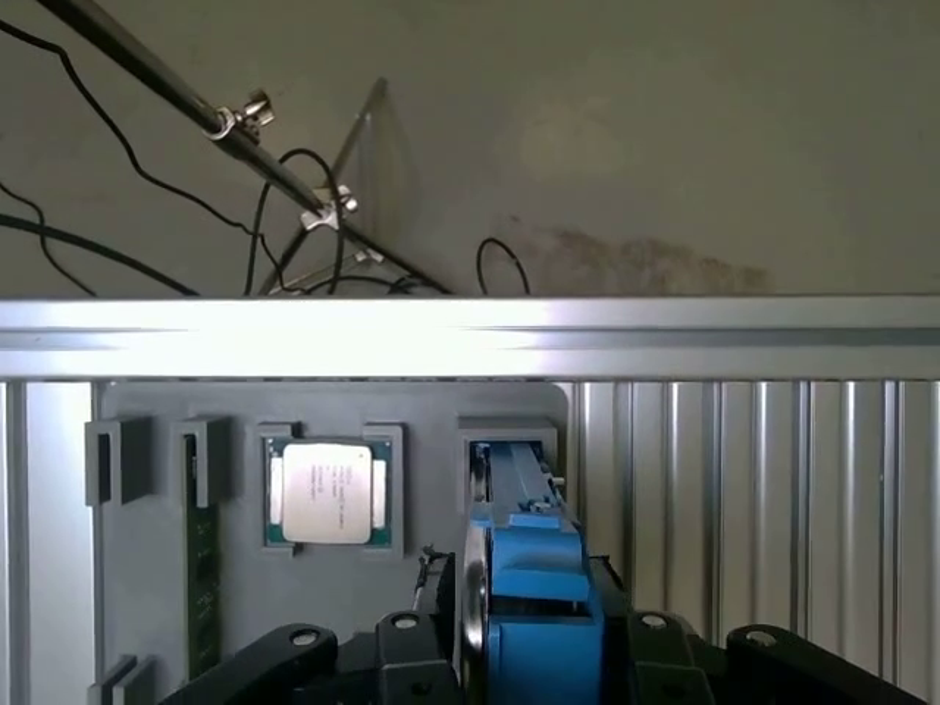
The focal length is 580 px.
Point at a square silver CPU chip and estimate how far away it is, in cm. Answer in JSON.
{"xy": [328, 507], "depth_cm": 24.1}
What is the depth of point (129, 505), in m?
0.256
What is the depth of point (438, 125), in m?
1.108
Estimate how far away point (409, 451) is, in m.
0.255
